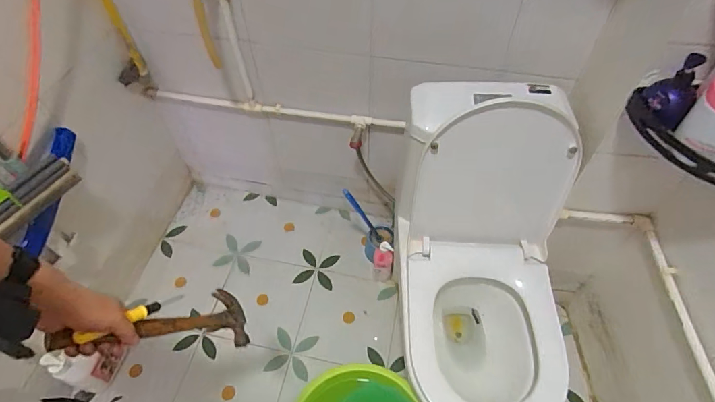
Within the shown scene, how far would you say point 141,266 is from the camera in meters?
1.381

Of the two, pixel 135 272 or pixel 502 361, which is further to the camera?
pixel 135 272

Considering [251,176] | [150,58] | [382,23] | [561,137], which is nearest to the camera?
[561,137]

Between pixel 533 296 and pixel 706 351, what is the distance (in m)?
0.316

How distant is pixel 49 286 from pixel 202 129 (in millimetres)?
1002

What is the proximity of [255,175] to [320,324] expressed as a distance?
23.00 inches

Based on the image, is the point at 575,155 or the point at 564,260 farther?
the point at 564,260

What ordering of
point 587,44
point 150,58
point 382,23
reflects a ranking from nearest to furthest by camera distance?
point 587,44
point 382,23
point 150,58

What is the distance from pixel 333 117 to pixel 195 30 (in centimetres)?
41.9

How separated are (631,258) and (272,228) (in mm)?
1110

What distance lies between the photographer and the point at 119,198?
1.229 metres

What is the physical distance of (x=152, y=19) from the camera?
3.468 feet

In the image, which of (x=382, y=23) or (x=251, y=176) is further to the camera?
(x=251, y=176)

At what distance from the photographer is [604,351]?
1159 mm

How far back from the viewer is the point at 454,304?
1.133 m

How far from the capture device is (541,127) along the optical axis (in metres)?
0.778

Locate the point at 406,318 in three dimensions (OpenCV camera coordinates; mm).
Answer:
(122, 294, 1028)

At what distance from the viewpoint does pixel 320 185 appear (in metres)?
1.491

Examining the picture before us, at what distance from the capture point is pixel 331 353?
1.271 meters

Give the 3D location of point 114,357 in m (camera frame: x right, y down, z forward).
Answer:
(-0.687, 0.441, 1.163)

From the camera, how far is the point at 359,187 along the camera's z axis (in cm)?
144.6

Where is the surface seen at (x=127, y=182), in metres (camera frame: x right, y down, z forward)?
(-0.708, -0.057, 1.265)

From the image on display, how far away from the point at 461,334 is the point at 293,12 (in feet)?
3.156
